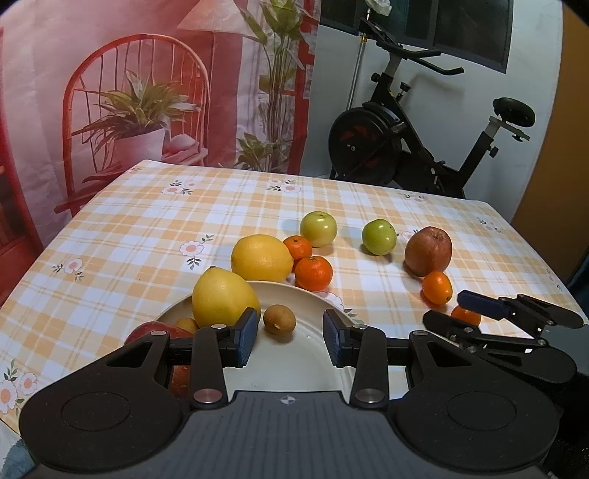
Prompt: Given the surface at (112, 108) and the surface at (244, 128), return the one closer to the camera.
Response: The surface at (112, 108).

Prompt: farther from camera: the surface at (221, 105) or the surface at (203, 259)?
Response: The surface at (221, 105).

Prompt: camera to the surface at (397, 97) distance pls
Response: ~1136 mm.

